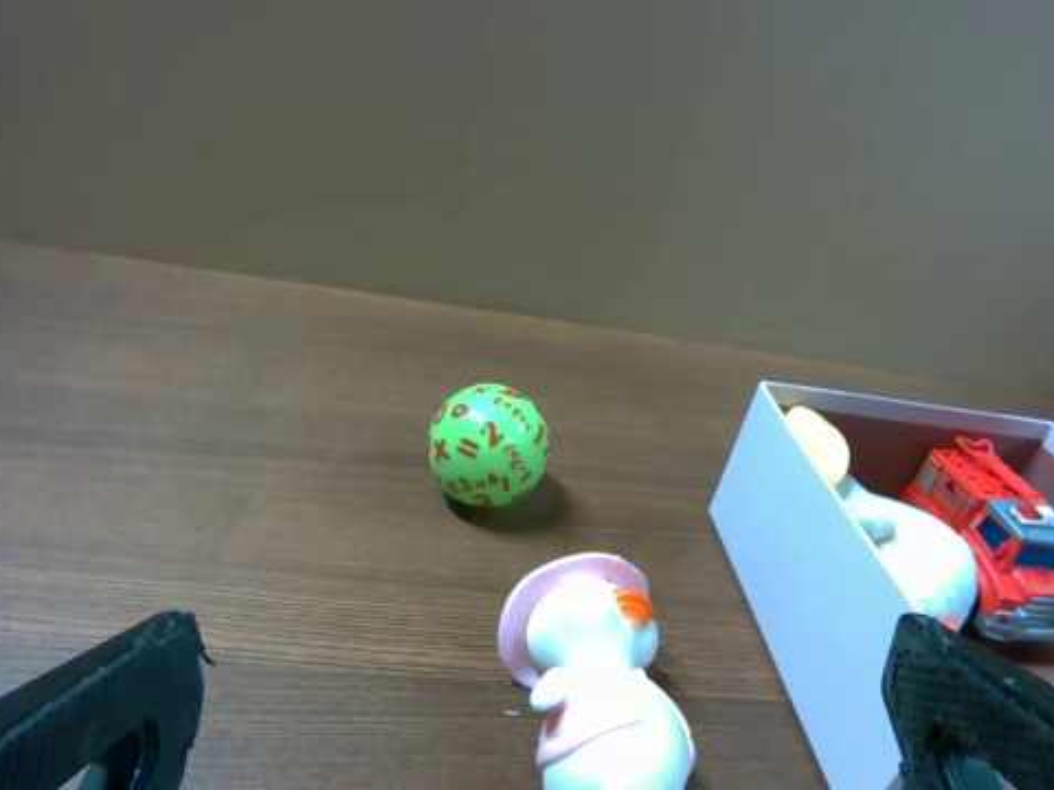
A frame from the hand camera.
the toy truck distance from viewpoint ... 38 cm
the green ball est. width ... 6 cm
the green ball z-depth ... 35 cm
